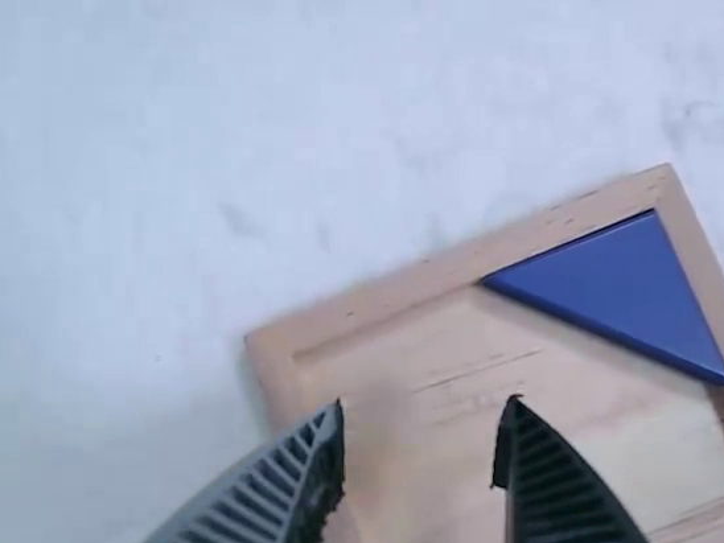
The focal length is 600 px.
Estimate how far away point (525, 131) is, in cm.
16.5
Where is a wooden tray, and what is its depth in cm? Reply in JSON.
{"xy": [422, 350], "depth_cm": 15.7}
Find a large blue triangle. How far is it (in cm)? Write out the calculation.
Position in the image: (615, 280)
Edges: (604, 336), (656, 214)
Size in pixels = sqrt((656 - 604)^2 + (336 - 214)^2) = 133 px
True size: about 3.4 cm
Distance from the camera = focal length * true size / size in pixels = 600 * 3.4 / 133 = 15.3 cm
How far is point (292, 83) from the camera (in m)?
0.167
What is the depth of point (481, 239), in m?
0.153
